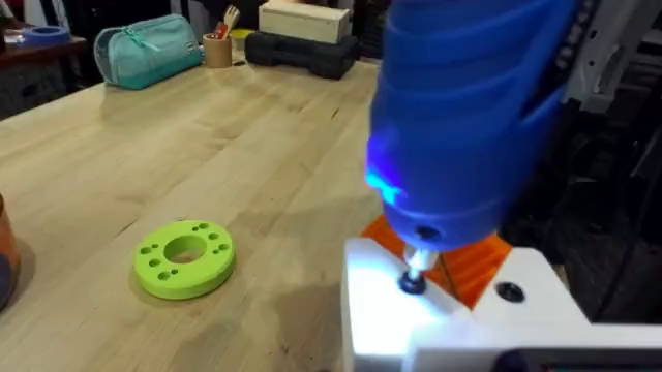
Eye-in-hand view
The scene depth at point <233, 98> is 27.1 in.
From where the picture was taken, point <414, 127> is about 4.4 in away.
Point <337, 38> is more remote from the camera than point <151, 353> by 21.8 in.
